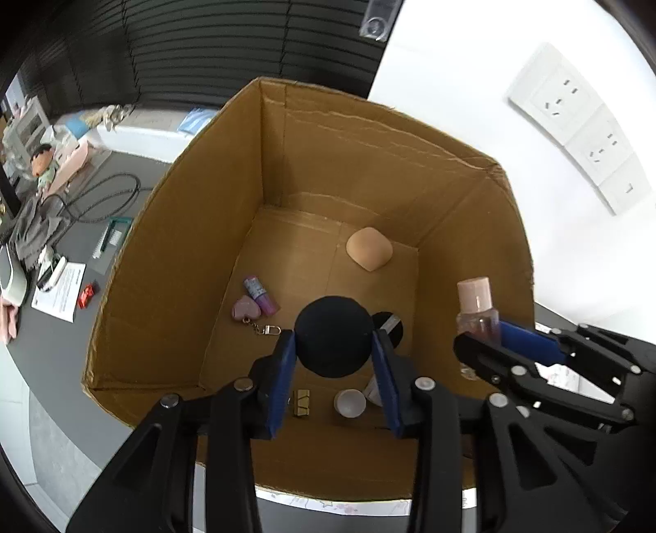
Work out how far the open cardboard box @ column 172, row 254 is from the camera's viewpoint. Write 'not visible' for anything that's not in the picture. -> About 15.8 centimetres from the camera.
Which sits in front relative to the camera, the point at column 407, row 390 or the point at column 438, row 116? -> The point at column 407, row 390.
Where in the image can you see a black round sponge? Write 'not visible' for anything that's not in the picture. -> column 334, row 336
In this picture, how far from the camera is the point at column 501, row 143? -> 19.8 centimetres from the camera.
